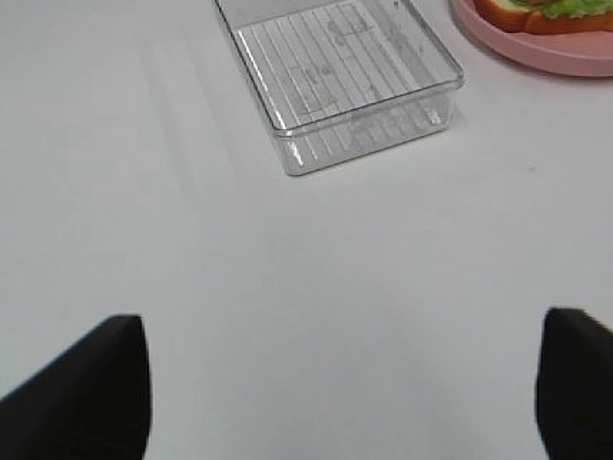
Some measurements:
Of the spot at (291, 298) and the spot at (234, 95), the one sitting further away is the spot at (234, 95).
Taking depth into account, the spot at (49, 83) and the spot at (234, 95) are 14.5 cm apart.
The direct distance between the spot at (388, 290) and the spot at (463, 367) works out to 6.2 cm.
The distance from the spot at (291, 298) to the spot at (49, 25) is 34.6 cm.
When the spot at (388, 290) and the spot at (49, 83) are compared by distance to the camera, the closer is the spot at (388, 290).
In this image, the depth of the spot at (35, 234) is roughly 46.1 cm.
